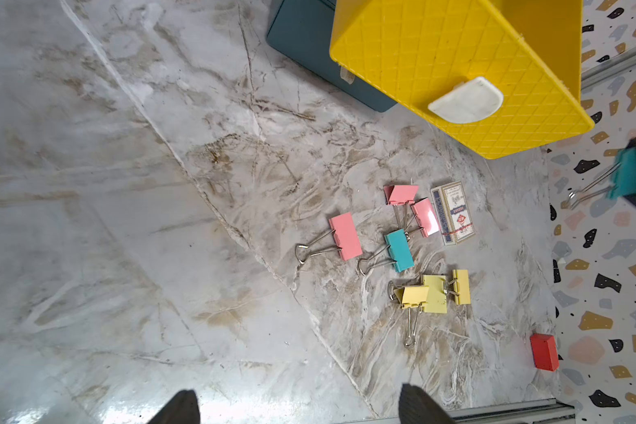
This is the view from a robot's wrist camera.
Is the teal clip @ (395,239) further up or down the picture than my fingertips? Up
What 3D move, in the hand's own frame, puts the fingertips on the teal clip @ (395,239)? 12.8 cm right, then 6.9 cm down, then 26.8 cm forward
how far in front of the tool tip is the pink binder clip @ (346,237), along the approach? ~23.1 cm
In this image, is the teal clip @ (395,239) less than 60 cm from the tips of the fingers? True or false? True
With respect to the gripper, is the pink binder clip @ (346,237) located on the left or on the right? Right
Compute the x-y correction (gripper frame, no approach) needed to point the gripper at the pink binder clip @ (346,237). 5.5 cm right, then 4.9 cm down
